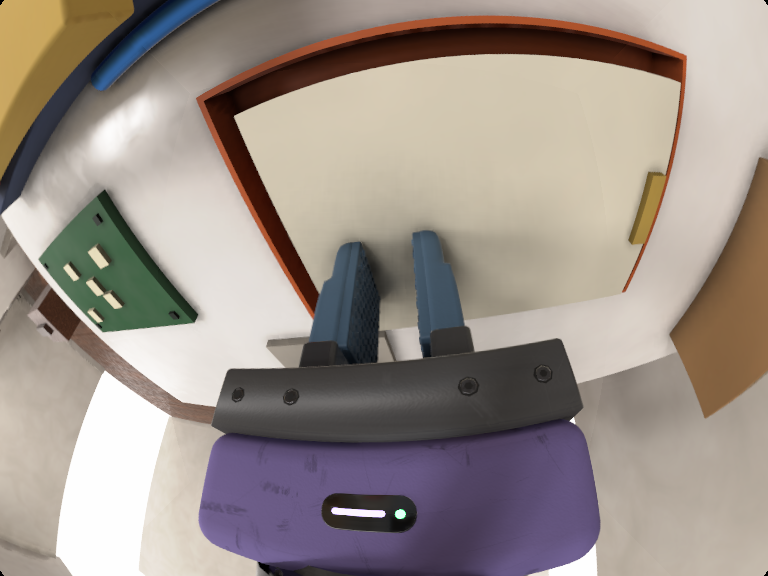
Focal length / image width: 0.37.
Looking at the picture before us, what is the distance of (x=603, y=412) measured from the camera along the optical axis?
1.012m

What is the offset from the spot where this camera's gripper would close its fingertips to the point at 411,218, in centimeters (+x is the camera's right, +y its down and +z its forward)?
(0.6, -1.9, -2.0)

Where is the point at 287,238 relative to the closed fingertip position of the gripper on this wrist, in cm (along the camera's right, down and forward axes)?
(-5.9, -1.9, 2.2)

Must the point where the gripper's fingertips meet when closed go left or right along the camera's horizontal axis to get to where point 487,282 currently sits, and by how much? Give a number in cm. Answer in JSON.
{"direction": "right", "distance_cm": 4.6}

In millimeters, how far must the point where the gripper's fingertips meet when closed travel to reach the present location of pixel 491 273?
47

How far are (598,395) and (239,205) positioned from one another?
5.196 ft

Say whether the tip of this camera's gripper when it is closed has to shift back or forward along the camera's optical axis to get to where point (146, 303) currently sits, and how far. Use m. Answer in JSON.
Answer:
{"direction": "forward", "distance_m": 0.071}

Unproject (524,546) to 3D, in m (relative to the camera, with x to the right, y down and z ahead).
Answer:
(0.025, 0.046, 0.032)

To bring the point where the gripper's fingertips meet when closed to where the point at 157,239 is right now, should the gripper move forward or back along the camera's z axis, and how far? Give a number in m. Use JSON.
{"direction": "forward", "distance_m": 0.032}

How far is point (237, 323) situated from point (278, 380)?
191mm

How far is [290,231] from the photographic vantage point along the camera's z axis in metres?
0.117

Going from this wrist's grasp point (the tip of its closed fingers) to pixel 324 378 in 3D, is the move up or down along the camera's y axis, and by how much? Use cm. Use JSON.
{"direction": "down", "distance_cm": 3.1}

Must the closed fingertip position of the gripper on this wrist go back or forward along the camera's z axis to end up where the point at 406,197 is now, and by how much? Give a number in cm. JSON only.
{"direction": "back", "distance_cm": 2.6}

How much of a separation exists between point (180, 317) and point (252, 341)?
7.4 cm

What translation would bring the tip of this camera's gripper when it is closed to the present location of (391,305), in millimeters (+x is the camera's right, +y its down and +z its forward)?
(-1, 18, 19)

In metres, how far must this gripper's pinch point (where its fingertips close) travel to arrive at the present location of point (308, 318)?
0.116

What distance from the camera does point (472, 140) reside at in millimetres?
87

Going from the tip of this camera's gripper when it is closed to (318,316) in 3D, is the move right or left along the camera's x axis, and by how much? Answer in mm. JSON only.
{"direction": "left", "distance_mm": 26}

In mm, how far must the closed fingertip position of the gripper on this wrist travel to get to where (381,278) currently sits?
9

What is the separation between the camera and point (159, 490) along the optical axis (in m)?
2.706
